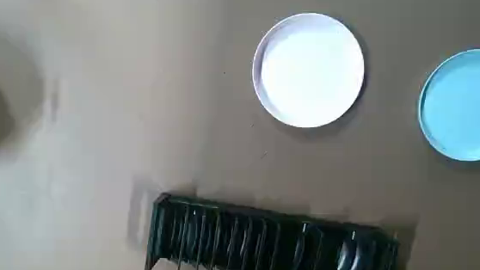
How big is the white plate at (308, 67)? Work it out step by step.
Physical span ≈ 18.7 cm
Edges: (308, 13), (308, 126)
Span in pixels = 126 − 13 = 113 px
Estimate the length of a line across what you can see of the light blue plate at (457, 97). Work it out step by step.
Physical span ≈ 17.8 cm
Edges: (456, 54), (456, 159)
Span in pixels = 159 − 54 = 105 px
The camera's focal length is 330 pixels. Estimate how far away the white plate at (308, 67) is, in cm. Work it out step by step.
Distance = focal length × physical span ÷ span in pixels = 330 × 18.7 ÷ 113 = 54.6 cm
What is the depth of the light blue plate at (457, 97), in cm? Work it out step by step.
Distance = focal length × physical span ÷ span in pixels = 330 × 17.8 ÷ 105 = 55.9 cm
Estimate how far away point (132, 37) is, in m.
0.561
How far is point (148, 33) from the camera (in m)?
0.560
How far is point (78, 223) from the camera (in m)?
0.607
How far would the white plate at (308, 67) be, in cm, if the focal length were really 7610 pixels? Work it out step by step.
Distance = focal length × physical span ÷ span in pixels = 7610 × 18.7 ÷ 113 = 1259.4 cm
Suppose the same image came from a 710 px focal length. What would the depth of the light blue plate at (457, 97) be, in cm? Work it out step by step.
Distance = focal length × physical span ÷ span in pixels = 710 × 17.8 ÷ 105 = 120.4 cm
